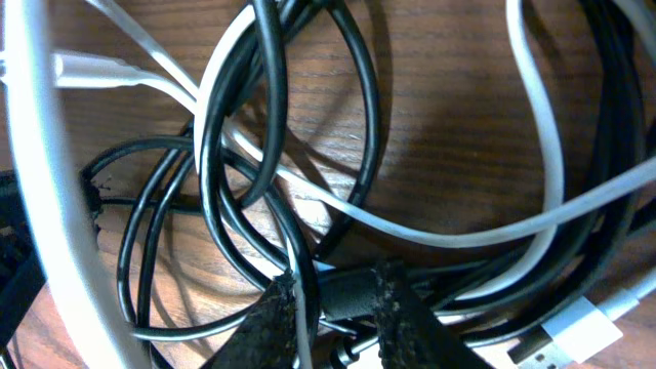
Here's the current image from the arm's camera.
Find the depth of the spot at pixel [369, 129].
About 9.8 cm.
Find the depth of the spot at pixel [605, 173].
About 8.1 cm.
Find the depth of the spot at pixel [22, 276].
About 10.5 cm.
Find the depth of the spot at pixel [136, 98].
About 13.0 cm.
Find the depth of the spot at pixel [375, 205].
About 10.6 cm.
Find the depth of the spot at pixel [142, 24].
About 12.3 cm.
